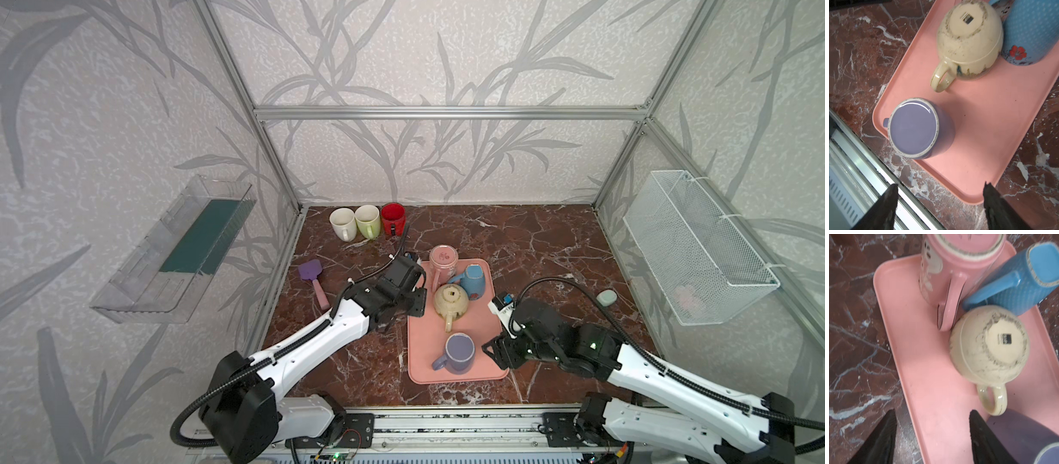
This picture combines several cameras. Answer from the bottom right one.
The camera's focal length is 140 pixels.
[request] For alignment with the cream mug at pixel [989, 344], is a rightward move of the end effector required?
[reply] Yep
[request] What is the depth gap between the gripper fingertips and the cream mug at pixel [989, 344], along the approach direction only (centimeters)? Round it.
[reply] 7 cm
